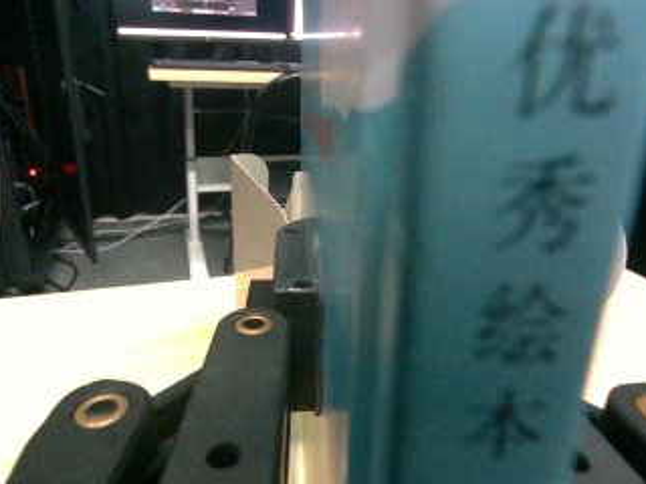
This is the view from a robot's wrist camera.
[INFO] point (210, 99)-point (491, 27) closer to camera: Point (491, 27).
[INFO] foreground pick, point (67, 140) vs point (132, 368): Point (132, 368).
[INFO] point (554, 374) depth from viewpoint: 0.04 m.
